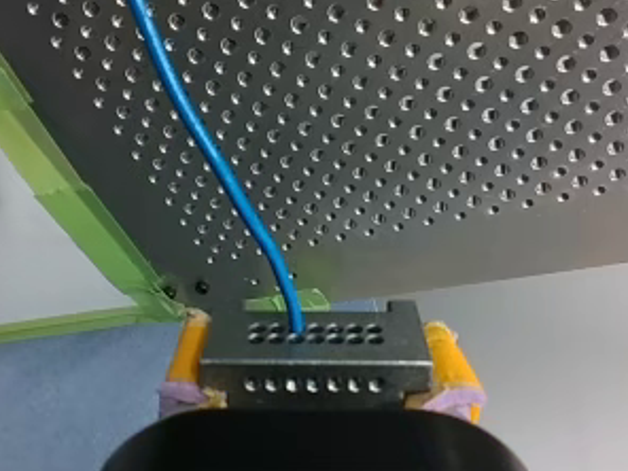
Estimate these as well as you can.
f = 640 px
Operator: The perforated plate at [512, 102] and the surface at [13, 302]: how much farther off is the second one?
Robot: about 184 mm
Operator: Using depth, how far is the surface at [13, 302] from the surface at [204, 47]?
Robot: about 311 mm
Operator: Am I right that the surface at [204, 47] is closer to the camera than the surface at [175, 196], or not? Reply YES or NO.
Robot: YES
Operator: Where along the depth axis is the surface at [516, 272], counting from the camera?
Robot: about 431 mm
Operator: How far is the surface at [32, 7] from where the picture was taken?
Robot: about 327 mm
